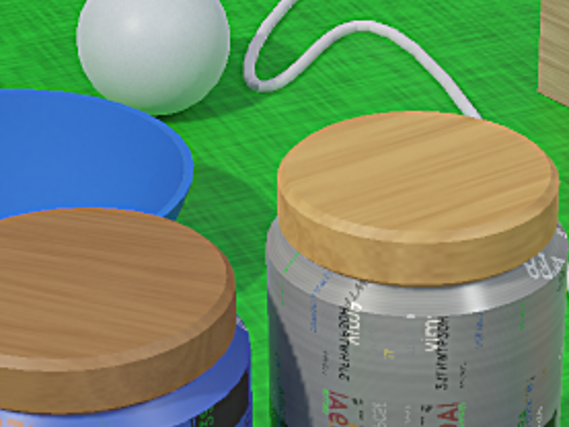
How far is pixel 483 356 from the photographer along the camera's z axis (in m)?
0.554

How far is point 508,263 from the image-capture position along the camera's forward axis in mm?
550

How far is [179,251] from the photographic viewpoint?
1.866ft

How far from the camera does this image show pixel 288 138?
2.862 ft

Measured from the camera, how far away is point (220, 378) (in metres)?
0.550

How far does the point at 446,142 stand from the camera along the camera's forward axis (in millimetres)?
582
